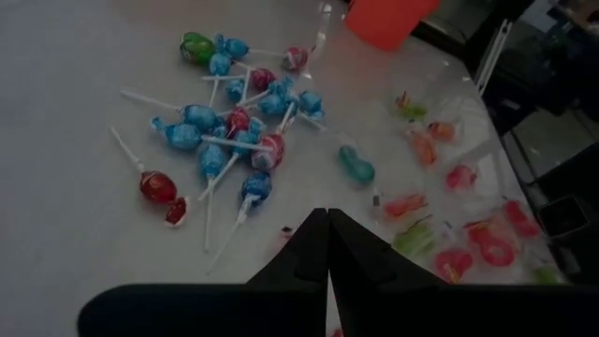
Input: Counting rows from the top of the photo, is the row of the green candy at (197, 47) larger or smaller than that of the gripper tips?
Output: smaller
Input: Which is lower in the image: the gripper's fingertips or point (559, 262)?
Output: point (559, 262)
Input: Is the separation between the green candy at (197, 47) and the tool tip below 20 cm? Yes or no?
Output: no
